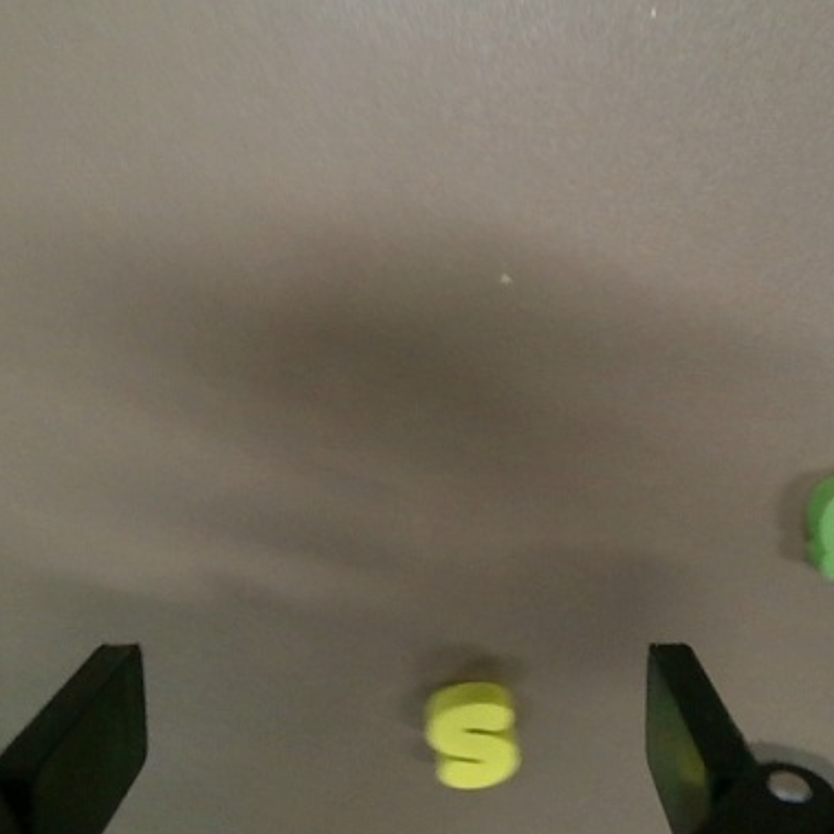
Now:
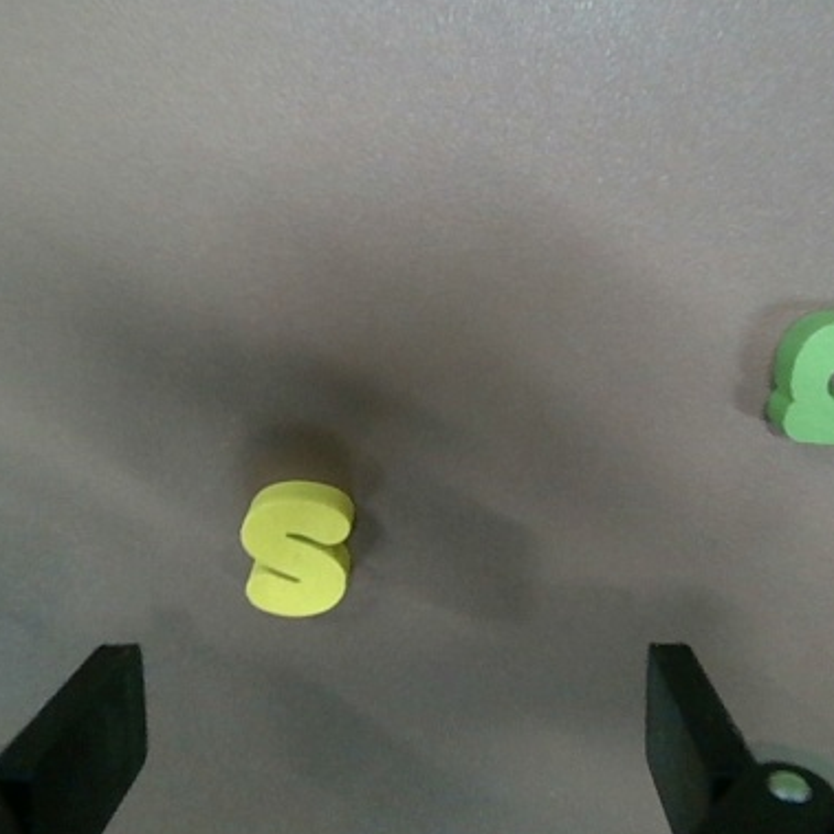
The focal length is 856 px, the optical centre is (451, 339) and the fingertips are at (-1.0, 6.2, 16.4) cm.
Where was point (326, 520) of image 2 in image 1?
[493, 714]
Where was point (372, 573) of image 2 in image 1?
[533, 738]
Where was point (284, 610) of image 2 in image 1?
[475, 785]
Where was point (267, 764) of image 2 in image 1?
out of view
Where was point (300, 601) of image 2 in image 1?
[485, 776]
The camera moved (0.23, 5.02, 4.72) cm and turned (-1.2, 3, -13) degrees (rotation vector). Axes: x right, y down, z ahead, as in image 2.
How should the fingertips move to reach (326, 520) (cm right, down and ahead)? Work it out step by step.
Match in image 1: (493, 714)
Lens distortion: small
Without the rotation = (493, 714) rotated by (1.2, -3, 13) degrees = (366, 688)
Shift in y = 688 - 520 = 168 px
Pixels from centre = 688 - 339 = 349 px
Depth = (focal length * move down - pixels from centre * move ahead) / shift = (856 * 5.02 - 349 * 4.72) / 168 = (4297.12 - 1647.28) / 168 = 2649.84 / 168 = 15.8 cm
Right of the camera = (x - centre x) * depth / focal length = (326 - 451) * 15.8 / 856 = -2.3 cm
Down from the camera = (y - centre y) * depth / focal length = (520 - 339) * 15.8 / 856 = 3.3 cm
Offset = (right, down, depth) - fingertips = (-2.3, 3.3, 15.8) - (-1.0, 6.2, 16.4) = (-1.3, -2.9, -0.6) cm
Is that point where the fingertips would close? no
